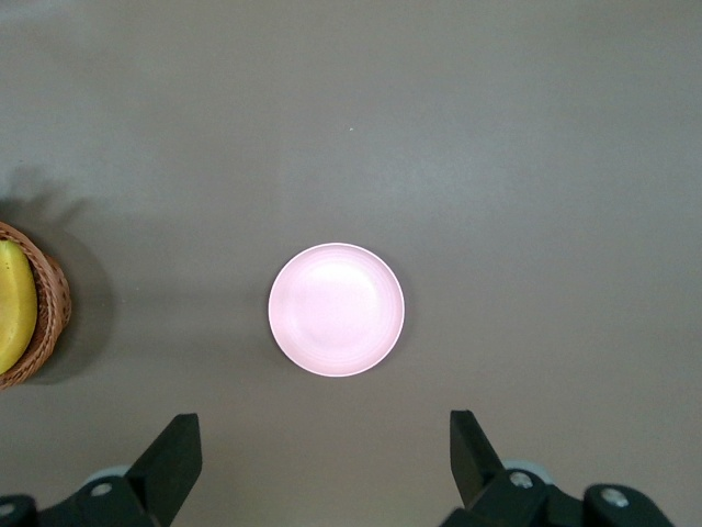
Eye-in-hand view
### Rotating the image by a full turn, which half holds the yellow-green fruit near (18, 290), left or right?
left

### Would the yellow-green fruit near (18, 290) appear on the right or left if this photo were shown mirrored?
right

